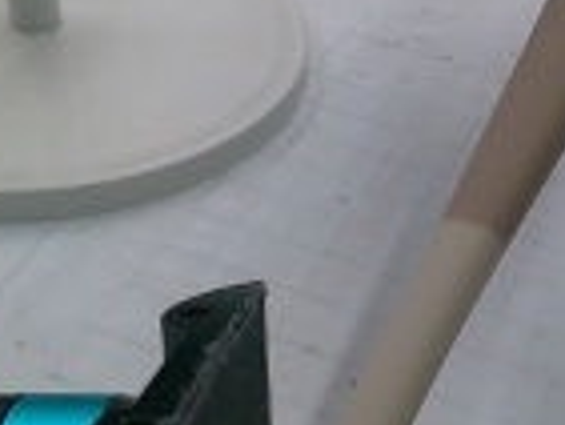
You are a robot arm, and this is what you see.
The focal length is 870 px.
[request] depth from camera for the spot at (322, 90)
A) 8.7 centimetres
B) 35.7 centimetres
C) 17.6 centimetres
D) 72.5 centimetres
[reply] B)
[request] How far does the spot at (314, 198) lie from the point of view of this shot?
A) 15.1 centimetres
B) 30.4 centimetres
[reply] B)
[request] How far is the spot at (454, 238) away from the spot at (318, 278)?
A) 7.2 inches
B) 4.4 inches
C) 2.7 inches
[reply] B)
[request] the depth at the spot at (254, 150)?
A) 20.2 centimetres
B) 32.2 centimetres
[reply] B)
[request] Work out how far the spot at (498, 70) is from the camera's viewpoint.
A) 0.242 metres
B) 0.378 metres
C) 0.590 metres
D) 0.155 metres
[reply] B)
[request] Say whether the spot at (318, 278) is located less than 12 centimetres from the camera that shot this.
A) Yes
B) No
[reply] B)
